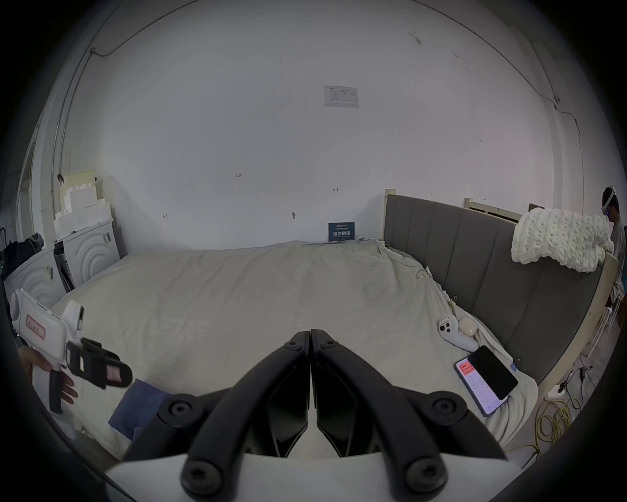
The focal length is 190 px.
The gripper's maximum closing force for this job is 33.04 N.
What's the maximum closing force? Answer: The maximum closing force is 33.04 N.
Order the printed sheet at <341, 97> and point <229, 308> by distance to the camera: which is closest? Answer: point <229, 308>
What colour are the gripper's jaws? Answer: The gripper's jaws are black.
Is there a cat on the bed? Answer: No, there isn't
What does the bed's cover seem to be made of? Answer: Cloth
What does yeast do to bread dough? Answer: Makes it rise
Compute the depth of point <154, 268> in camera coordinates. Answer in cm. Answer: approximately 82.2 cm
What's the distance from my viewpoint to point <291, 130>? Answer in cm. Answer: approximately 99.3 cm
